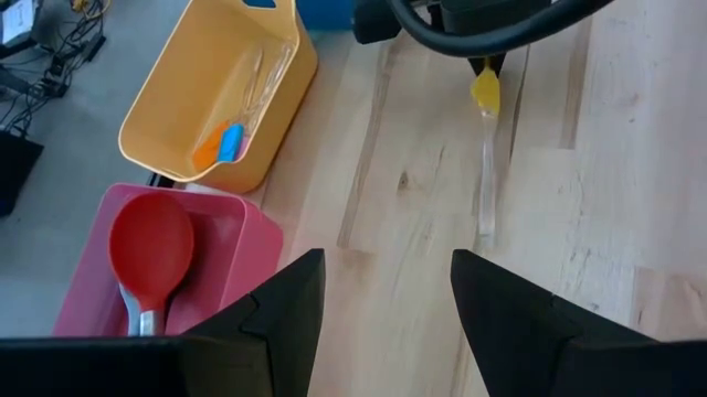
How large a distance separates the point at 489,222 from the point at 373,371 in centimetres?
14.7

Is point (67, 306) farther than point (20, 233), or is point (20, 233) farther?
point (20, 233)

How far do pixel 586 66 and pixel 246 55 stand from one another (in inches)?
13.93

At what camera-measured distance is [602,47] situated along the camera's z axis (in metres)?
0.283

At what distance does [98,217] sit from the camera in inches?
13.81

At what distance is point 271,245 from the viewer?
32.2cm

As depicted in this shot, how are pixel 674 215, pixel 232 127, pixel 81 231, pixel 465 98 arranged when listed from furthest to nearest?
pixel 81 231, pixel 232 127, pixel 465 98, pixel 674 215

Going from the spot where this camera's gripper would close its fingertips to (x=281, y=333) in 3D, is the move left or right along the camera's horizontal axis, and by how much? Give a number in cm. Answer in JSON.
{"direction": "left", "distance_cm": 2.4}

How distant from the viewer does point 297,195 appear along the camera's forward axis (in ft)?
1.149

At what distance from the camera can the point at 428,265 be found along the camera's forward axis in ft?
0.936

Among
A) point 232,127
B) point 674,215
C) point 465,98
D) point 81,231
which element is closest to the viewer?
point 674,215

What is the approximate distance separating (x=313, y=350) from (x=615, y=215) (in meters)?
0.249

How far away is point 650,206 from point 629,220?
0.016 metres

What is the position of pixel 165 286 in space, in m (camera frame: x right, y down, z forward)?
(-0.175, 0.077, 0.326)

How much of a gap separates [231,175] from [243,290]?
0.105 meters

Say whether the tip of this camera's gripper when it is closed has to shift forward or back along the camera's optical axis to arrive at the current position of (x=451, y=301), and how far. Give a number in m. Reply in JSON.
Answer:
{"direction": "forward", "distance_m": 0.162}

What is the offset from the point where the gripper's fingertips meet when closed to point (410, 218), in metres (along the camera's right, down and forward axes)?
(0.035, -0.005, 0.192)

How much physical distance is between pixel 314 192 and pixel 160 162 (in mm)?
168

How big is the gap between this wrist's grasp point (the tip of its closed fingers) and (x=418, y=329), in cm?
18.6

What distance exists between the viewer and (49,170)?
6.914 ft

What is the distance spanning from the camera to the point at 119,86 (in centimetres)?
207.4

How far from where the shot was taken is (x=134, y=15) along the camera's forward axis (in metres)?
2.230

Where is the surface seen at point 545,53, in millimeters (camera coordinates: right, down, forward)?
(159, -125, 299)

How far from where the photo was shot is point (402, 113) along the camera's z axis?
334 millimetres

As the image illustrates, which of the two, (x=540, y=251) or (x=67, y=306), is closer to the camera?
(x=540, y=251)

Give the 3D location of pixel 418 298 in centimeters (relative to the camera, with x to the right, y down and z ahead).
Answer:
(4.8, 7.6, 28.1)
